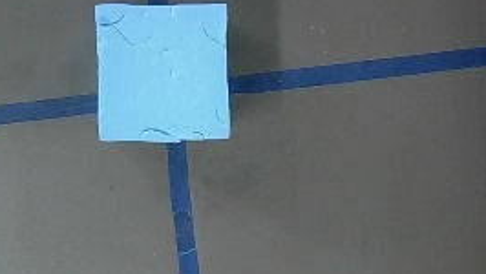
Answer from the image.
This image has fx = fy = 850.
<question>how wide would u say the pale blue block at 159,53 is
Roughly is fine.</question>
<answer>6 cm</answer>
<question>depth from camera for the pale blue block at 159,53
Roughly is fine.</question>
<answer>38 cm</answer>
